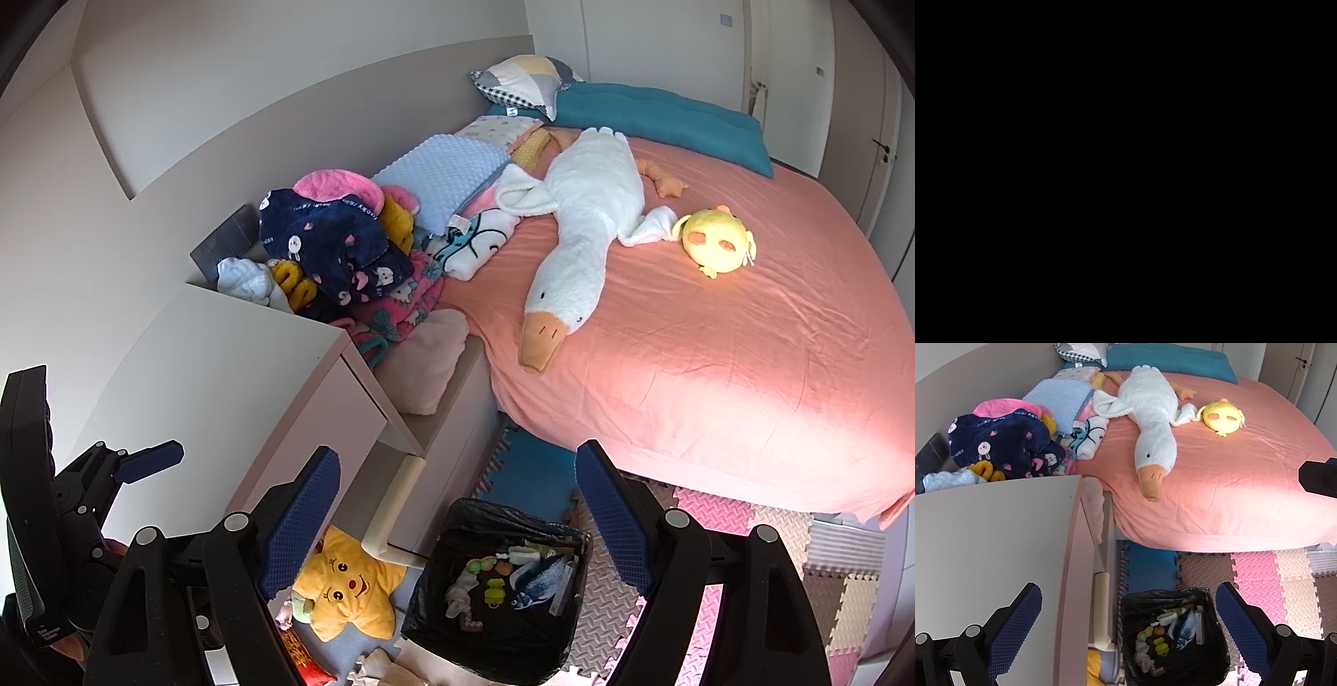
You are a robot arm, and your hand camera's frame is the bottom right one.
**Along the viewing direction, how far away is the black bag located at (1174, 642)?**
Its depth is about 70.5 cm.

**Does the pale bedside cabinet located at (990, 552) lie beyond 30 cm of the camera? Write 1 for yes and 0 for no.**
0

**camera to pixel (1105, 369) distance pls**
Estimated at 135.7 cm.

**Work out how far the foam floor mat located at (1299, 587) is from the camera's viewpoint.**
It's about 84.4 cm away.

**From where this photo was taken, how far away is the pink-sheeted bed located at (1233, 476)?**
Roughly 70.3 cm.

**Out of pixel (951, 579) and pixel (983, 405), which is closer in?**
Pixel (951, 579) is nearer.

